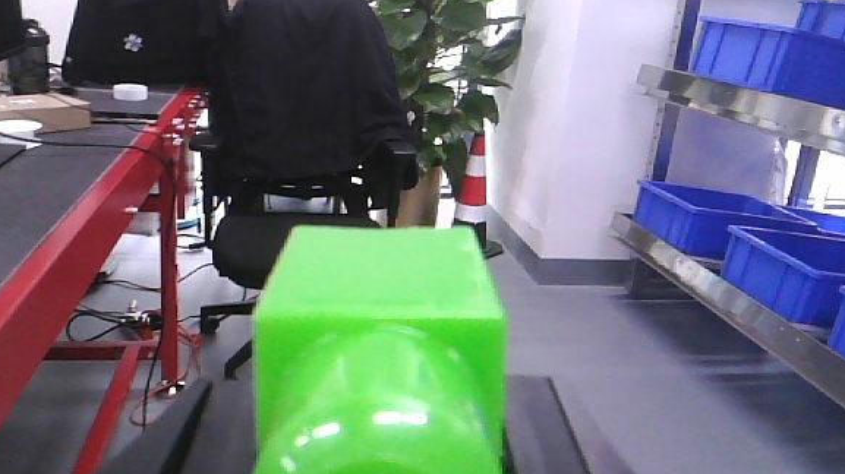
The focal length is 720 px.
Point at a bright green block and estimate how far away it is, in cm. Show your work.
Location: (377, 338)
Edge pixels: (257, 414), (504, 414)
Size in the image = 504 - 257 = 247 px
Actual size ≈ 3.1 cm
Depth = focal length * actual size / size in the image = 720 * 3.1 / 247 = 9.0 cm
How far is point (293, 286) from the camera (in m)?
0.097
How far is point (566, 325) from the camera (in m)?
2.432
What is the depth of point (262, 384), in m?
0.091
